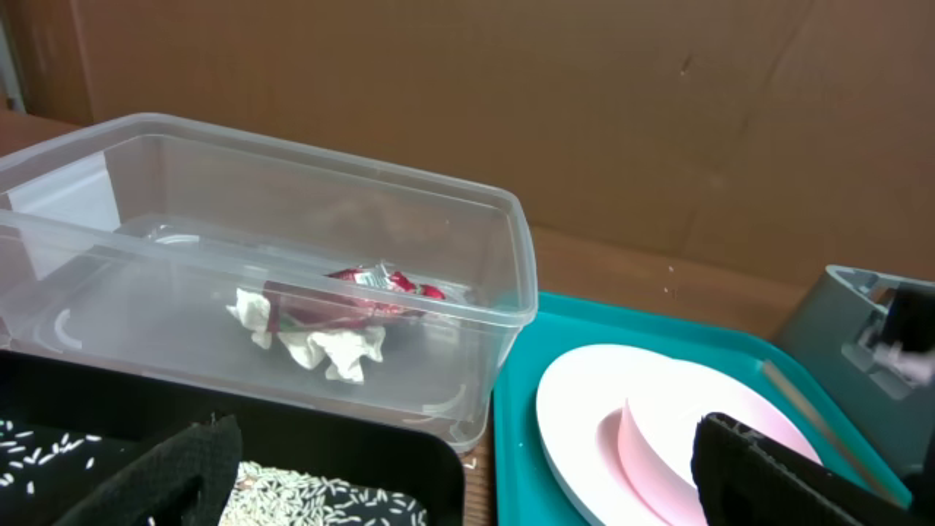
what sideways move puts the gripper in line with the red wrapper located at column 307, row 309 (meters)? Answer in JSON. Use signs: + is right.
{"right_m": -0.090}

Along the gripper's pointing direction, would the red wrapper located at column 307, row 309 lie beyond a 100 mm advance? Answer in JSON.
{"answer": true}

